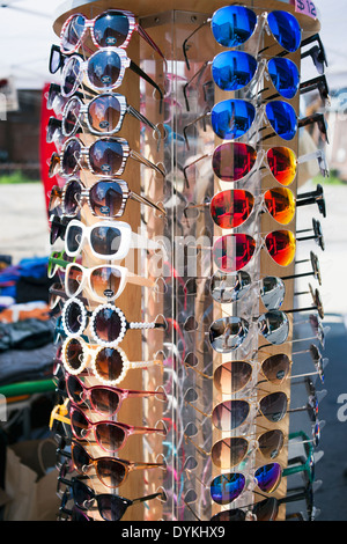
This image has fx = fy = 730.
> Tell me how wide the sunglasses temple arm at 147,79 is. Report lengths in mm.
8
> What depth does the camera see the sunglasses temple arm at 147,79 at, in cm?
100.7
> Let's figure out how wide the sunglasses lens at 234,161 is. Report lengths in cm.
6.1
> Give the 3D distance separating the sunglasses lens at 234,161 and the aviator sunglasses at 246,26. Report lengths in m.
0.170
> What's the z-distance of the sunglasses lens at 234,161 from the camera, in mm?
965
